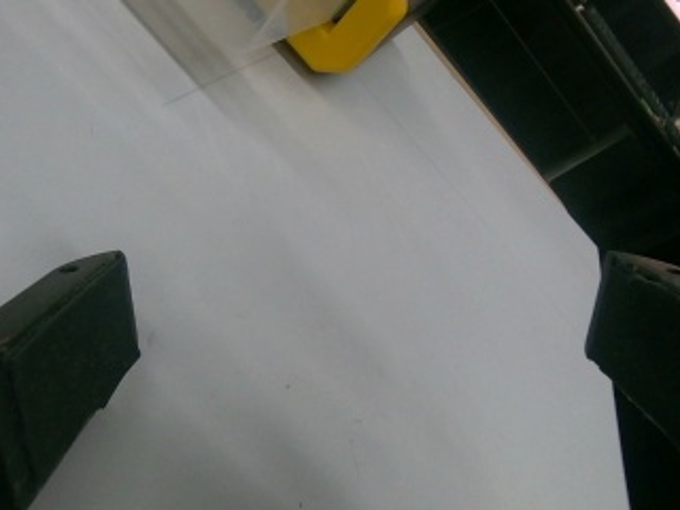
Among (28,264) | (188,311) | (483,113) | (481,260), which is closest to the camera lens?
(28,264)

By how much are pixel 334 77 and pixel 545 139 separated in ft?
5.33

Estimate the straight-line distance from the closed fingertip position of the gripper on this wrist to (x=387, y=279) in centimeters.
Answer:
7.7

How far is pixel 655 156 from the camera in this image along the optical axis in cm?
106.7

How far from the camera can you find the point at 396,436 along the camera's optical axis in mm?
151

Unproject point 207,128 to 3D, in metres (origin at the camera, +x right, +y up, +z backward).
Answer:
(-0.046, 0.044, -0.159)

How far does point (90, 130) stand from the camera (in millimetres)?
126

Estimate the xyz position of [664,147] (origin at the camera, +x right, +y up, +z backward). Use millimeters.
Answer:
(722, 240, -1052)

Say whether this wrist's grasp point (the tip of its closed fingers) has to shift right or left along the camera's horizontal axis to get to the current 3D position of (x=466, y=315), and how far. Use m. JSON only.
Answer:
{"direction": "right", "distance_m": 0.054}

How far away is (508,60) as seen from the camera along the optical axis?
1637 mm

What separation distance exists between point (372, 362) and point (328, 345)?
0.79 inches

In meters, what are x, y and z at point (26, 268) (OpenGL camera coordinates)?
(-0.070, -0.003, -0.099)

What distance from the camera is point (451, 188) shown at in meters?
0.27

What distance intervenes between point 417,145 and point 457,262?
0.08 m

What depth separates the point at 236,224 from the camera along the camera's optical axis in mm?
147

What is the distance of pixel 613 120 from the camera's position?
1.55 m

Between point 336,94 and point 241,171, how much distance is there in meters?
0.10

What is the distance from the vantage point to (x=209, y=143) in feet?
0.51

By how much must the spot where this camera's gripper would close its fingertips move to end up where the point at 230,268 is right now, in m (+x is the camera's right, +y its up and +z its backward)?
(-0.037, 0.002, -0.025)

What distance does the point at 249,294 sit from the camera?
138 millimetres

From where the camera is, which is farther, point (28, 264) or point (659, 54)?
point (659, 54)

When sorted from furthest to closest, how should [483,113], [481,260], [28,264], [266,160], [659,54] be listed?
[659,54]
[483,113]
[481,260]
[266,160]
[28,264]

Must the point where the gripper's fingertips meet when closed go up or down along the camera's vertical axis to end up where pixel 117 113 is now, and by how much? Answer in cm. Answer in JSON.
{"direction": "up", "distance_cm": 4.9}

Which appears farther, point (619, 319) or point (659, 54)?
point (659, 54)

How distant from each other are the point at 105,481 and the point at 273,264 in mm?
77

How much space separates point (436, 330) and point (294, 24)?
0.13 meters

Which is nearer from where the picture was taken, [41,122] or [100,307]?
[100,307]
